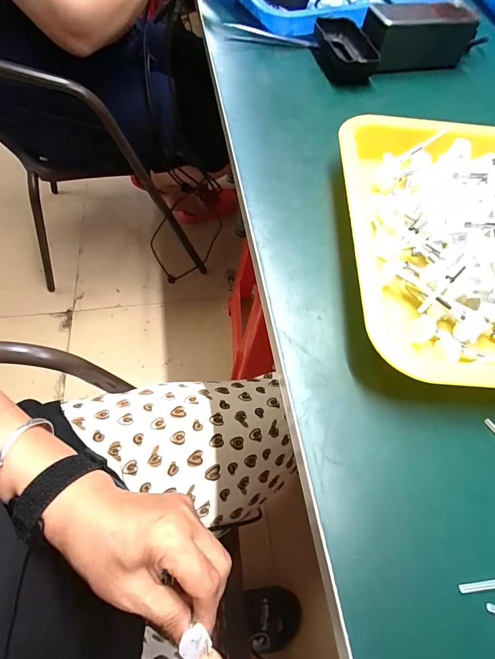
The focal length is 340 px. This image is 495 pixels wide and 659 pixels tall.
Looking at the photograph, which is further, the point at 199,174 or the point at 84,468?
the point at 199,174

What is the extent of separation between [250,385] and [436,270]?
30.6cm

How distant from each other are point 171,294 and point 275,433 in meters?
0.774

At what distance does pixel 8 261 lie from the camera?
3.804 ft

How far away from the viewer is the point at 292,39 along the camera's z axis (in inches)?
18.00

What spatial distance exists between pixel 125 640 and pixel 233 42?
63.9cm

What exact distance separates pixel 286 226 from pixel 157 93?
2.531 feet

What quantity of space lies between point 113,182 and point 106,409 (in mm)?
1174

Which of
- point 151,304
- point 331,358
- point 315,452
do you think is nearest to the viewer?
point 315,452

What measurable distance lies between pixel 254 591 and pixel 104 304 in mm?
879

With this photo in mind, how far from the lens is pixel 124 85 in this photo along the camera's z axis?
2.492 feet

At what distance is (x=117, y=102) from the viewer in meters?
0.786

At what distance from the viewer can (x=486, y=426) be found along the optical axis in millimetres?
211

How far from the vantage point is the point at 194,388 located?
1.506ft

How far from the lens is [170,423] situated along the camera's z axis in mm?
410

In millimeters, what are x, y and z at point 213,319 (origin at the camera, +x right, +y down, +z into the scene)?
(-110, -33, 1082)

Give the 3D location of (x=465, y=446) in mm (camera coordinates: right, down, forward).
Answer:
(130, 70, 203)

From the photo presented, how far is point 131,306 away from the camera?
43.09 inches

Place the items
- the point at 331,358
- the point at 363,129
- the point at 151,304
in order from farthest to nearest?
the point at 151,304 → the point at 363,129 → the point at 331,358

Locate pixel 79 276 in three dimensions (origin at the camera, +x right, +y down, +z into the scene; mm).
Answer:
(-559, -175, 1133)

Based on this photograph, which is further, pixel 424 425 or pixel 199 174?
pixel 199 174

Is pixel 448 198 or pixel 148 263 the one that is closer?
pixel 448 198

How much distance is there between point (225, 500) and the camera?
40.5 centimetres
